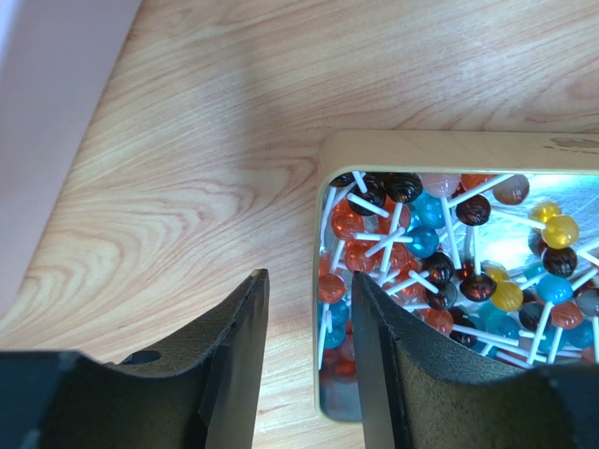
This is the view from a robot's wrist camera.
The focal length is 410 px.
(1) Distance of the metal tin at <470, 149> from the lens? A rough figure will do.
Solution: Approximately 14 centimeters.
(2) How far is pixel <339, 274> from me, looking through this camera? A rough figure will do.
Solution: Approximately 18 centimeters.
(3) Which is closer to the camera if you compare the small faint imprint at <578, 146> and pixel <538, 220>?
Solution: The small faint imprint at <578, 146>.
